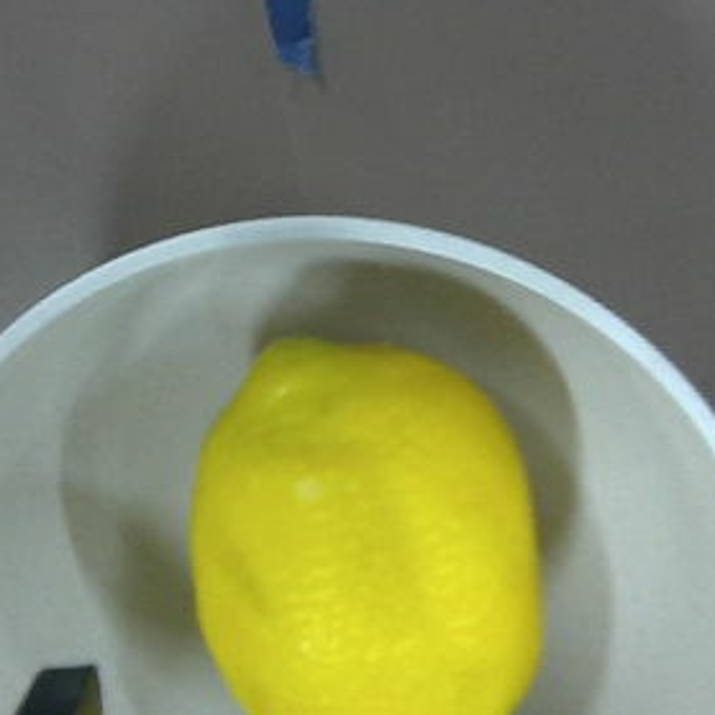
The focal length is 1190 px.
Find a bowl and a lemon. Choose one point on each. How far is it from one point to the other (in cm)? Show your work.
Bowl: at (37, 526), depth ~ 23.2 cm
Lemon: at (367, 567), depth ~ 19.9 cm
Gap in the image plane ~ 6.4 cm
Depth gap = 23.2 - 19.9 = 3.3 cm
Distance = sqrt(gap in the image plane**2 + depth gap**2) = sqrt(6.4**2 + 3.3**2) = 7.2 cm
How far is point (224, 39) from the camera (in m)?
0.241
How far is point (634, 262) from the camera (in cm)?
24.6
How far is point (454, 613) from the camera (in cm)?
20.2
